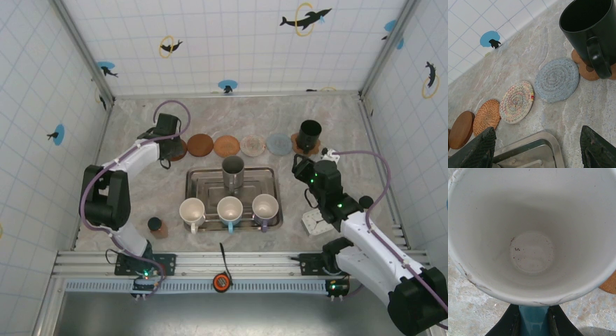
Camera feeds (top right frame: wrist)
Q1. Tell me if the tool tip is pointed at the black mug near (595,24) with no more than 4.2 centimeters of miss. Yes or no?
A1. No.

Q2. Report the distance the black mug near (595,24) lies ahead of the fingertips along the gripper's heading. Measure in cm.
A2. 13

